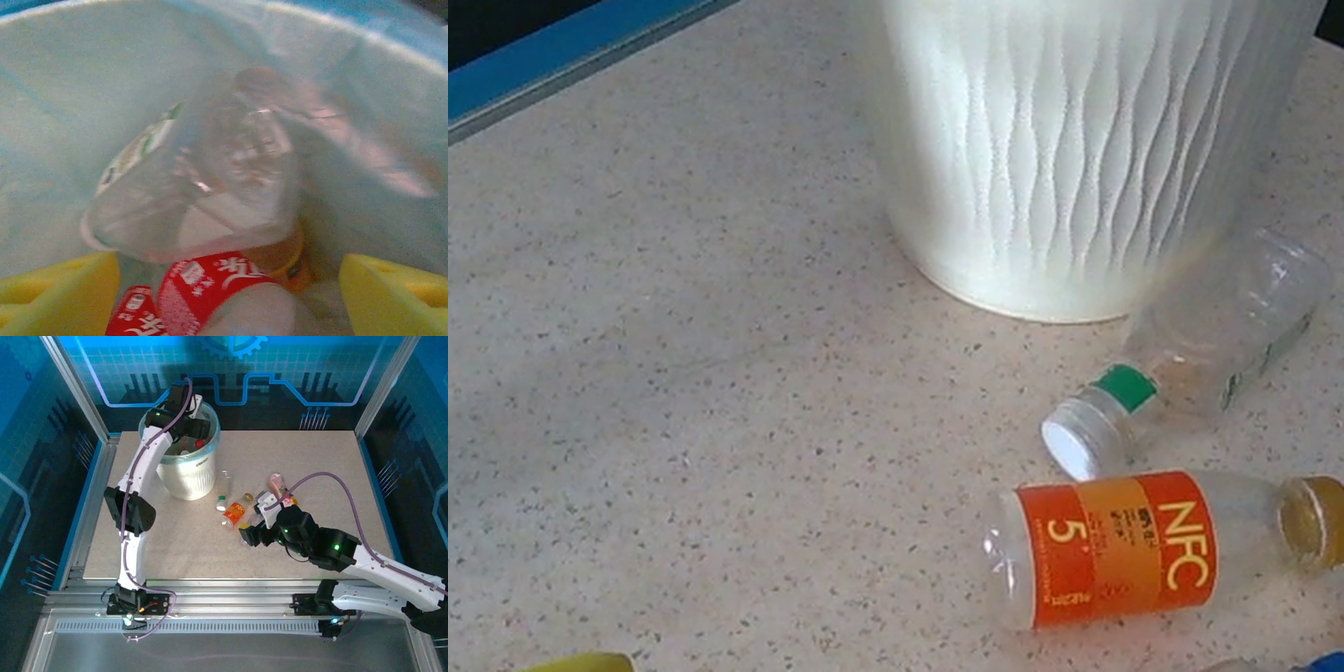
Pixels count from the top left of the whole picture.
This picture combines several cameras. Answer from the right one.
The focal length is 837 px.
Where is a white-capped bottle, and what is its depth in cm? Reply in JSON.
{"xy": [1198, 367], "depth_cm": 38.7}
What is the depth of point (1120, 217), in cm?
40.3
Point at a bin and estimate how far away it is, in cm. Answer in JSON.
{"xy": [1080, 79], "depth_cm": 33.1}
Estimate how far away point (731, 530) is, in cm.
39.6
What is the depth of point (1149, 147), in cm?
36.3
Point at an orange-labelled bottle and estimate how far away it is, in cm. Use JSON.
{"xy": [1145, 547], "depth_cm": 32.7}
